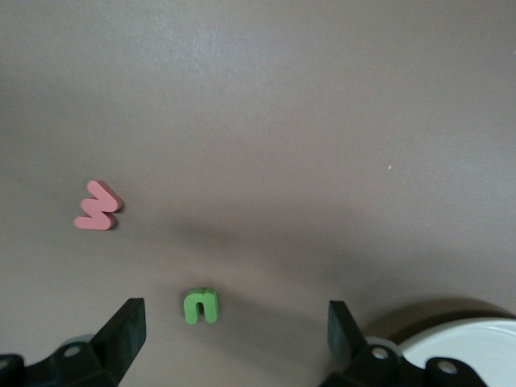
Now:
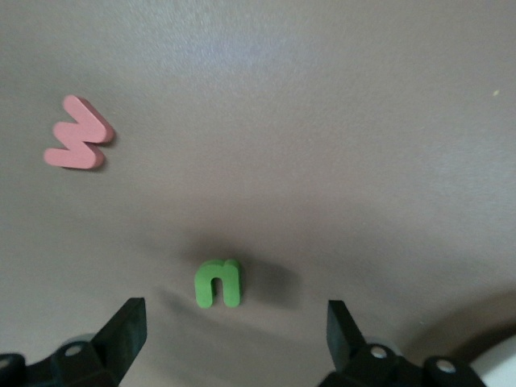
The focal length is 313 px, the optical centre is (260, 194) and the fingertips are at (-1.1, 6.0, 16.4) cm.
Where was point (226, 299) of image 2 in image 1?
[207, 317]
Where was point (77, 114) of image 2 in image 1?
[97, 193]
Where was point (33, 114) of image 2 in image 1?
[66, 193]
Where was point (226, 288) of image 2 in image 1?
[206, 309]
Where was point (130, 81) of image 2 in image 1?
[133, 167]
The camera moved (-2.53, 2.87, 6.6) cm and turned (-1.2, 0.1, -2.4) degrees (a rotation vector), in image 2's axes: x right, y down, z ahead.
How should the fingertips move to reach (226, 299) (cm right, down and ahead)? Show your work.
In image 1: (207, 317)
Lens distortion: small
Without the rotation = (207, 317) rotated by (1.2, -0.1, 2.4) degrees = (202, 307)
Shift in x = 202 - 226 = -24 px
Pixels from centre = 202 - 260 = -58 px
Depth = (focal length * move right - pixels from centre * move ahead) / shift = (313 * (-2.53) - (-58) * 6.6) / (-24) = (-791.89 - (-382.8)) / (-24) = -409.09 / (-24) = 17.0 cm
Right of the camera = (x - centre x) * depth / focal length = (226 - 260) * 17.0 / 313 = -1.8 cm
Down from the camera = (y - centre y) * depth / focal length = (299 - 194) * 17.0 / 313 = 5.7 cm
From the fingertips = (right, down, depth) - fingertips = (-1.8, 5.7, 17.0) - (-1.1, 6.0, 16.4) = (-0.7, -0.3, 0.6) cm
Between the fingers? maybe
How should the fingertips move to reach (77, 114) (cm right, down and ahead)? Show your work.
In image 1: (97, 193)
Lens distortion: small
Without the rotation = (97, 193) rotated by (1.2, -0.1, 2.4) degrees = (97, 180)
Shift in y = 180 - 114 = 66 px
Pixels from centre = 180 - 194 = -14 px
Depth = (focal length * move down - pixels from centre * move ahead) / shift = (313 * 2.87 - (-14) * 6.6) / 66 = (898.31 - (-92.4)) / 66 = 990.71 / 66 = 15.0 cm
Right of the camera = (x - centre x) * depth / focal length = (77 - 260) * 15.0 / 313 = -8.8 cm
Down from the camera = (y - centre y) * depth / focal length = (114 - 194) * 15.0 / 313 = -3.8 cm
From the fingertips = (right, down, depth) - fingertips = (-8.8, -3.8, 15.0) - (-1.1, 6.0, 16.4) = (-7.7, -9.8, -1.4) cm
Between the fingers? no
